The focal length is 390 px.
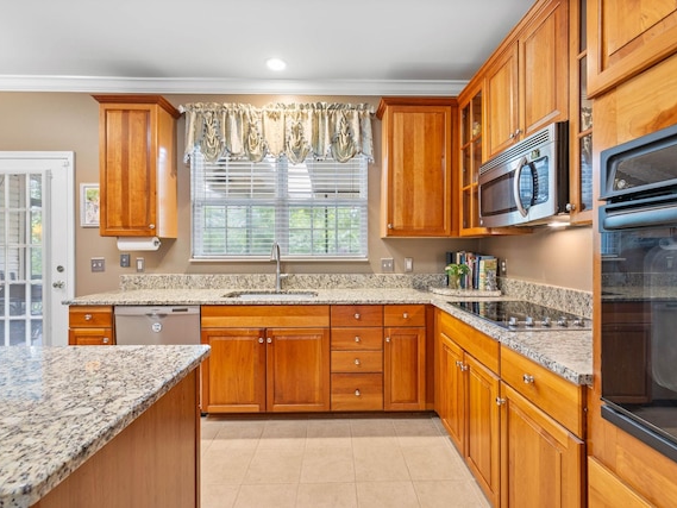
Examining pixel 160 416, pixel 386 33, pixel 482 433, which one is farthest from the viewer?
pixel 386 33

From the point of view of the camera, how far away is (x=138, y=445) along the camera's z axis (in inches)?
36.2

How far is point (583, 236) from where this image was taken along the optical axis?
6.58ft

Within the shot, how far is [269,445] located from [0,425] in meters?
1.96

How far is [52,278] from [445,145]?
11.0 feet

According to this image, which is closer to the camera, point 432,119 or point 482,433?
point 482,433

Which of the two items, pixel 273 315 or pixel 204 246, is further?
pixel 204 246

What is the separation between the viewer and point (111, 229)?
2980mm

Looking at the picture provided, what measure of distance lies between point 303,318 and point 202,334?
2.30 feet

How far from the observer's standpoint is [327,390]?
2.73m

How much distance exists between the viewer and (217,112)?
3.20 m

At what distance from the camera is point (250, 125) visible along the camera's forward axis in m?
3.21

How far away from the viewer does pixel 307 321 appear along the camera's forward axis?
8.89 ft

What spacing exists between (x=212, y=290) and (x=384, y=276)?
4.72 ft

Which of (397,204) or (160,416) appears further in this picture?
(397,204)

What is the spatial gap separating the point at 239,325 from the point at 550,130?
7.11 ft

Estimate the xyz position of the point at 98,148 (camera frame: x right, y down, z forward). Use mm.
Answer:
(-2016, -888, 3313)

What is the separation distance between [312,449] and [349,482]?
394 millimetres

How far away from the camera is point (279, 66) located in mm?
2976

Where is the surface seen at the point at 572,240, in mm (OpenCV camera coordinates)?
(1284, -71, 2103)

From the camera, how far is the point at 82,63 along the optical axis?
300cm

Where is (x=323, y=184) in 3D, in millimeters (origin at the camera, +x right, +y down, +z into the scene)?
(-131, -598, 3387)

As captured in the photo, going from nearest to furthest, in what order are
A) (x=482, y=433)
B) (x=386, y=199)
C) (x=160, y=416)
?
(x=160, y=416)
(x=482, y=433)
(x=386, y=199)
